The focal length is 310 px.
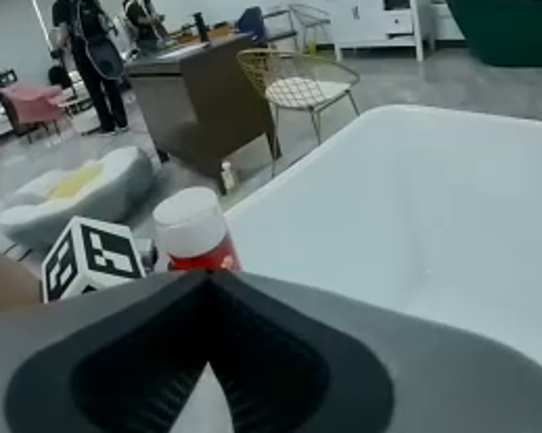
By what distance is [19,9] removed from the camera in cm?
313.2

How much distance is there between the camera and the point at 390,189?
841 millimetres

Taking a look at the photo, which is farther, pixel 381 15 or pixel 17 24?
pixel 17 24

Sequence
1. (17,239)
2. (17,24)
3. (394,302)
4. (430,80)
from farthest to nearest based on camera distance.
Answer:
(17,24)
(430,80)
(17,239)
(394,302)

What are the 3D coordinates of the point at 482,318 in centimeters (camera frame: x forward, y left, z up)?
(81.9, -56.1, -29.4)

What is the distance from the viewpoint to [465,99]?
1886 millimetres

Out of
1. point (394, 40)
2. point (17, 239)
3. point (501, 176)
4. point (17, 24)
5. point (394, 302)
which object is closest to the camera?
point (501, 176)

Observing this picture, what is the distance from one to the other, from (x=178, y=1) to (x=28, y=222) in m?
5.06

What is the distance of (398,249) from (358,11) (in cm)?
272.6

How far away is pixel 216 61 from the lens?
1.32 m

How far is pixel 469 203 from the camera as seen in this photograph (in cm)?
76.2

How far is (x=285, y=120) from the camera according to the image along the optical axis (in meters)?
2.23

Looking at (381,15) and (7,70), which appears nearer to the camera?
(381,15)

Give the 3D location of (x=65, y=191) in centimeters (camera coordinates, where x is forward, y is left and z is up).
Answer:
(153.5, 112.3, 8.9)

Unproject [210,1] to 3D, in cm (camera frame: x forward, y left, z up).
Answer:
(427.1, 90.5, 347.5)

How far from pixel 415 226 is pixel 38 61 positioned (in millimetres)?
5493

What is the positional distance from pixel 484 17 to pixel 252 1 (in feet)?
10.41

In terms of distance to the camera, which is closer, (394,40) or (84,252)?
(84,252)

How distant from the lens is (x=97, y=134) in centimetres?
303.0

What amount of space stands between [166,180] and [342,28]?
2.40m

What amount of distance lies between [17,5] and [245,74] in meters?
4.67

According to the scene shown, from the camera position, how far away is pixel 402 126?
78.0cm

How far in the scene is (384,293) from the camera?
0.89 m
